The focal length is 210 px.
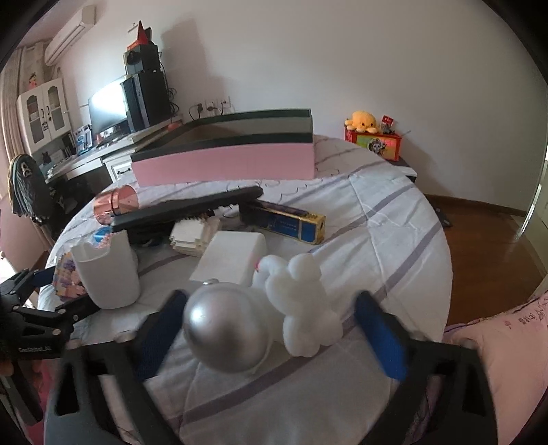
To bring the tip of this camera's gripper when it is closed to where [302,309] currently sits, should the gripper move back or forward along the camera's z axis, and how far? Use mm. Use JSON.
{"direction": "back", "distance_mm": 46}

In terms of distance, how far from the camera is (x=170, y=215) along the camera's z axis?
0.16 metres

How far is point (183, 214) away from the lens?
0.16 meters

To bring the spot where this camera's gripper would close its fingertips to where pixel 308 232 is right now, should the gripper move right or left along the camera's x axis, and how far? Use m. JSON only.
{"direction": "right", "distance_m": 0.028}

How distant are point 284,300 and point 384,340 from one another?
48 mm

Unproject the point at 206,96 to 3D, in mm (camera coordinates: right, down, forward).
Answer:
(-419, -909, 1135)

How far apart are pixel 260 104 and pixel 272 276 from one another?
4.447 feet

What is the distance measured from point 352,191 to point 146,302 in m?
0.22

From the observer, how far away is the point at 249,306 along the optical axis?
8.4 cm

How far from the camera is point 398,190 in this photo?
0.687ft

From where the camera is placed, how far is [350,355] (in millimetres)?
92

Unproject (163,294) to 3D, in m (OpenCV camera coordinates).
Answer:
(-0.078, 0.044, 0.136)

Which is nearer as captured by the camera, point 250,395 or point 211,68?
point 250,395

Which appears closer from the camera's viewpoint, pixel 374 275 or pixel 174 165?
pixel 374 275

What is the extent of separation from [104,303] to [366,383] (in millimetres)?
179

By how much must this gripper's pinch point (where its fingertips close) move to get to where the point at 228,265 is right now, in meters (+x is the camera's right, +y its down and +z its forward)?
(-0.027, -0.017, 0.002)

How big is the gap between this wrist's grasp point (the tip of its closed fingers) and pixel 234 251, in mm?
37

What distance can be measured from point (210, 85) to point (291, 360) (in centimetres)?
148.4

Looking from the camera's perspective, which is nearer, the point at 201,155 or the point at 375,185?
the point at 375,185

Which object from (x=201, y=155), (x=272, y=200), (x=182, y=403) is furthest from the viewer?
(x=201, y=155)

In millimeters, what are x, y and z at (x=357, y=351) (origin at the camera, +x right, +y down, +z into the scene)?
(47, 62, 93)

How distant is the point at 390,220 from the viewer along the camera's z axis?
0.17 m

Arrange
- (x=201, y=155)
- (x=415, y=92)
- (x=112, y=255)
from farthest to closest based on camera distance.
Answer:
(x=415, y=92) → (x=201, y=155) → (x=112, y=255)

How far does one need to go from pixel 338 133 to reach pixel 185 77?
3.583 ft

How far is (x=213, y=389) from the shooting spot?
8.4 cm

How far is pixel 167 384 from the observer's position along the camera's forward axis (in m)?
0.08

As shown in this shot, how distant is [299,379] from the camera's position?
8.6cm
